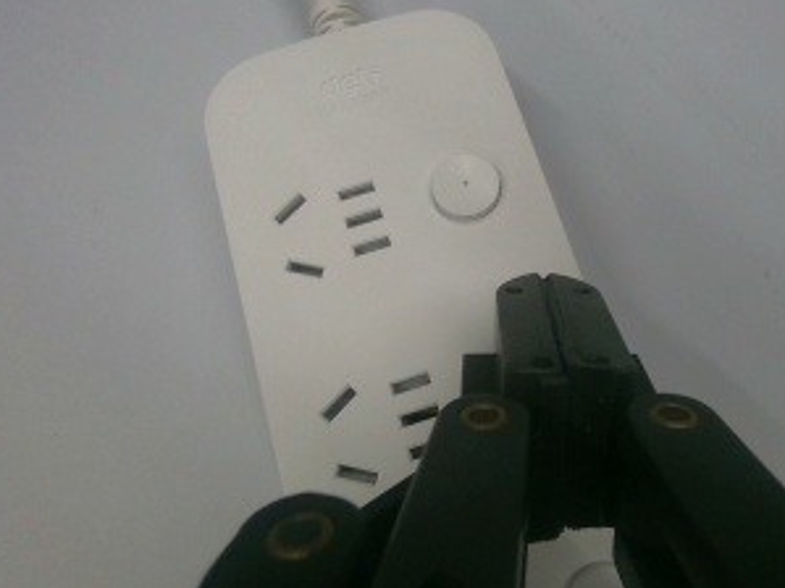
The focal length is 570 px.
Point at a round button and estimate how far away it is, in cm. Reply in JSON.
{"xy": [466, 185], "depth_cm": 11.7}
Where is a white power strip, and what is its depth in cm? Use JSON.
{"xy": [389, 211], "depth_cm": 11.7}
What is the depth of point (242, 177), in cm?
12.0
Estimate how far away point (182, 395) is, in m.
0.14
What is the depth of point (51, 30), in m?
0.17
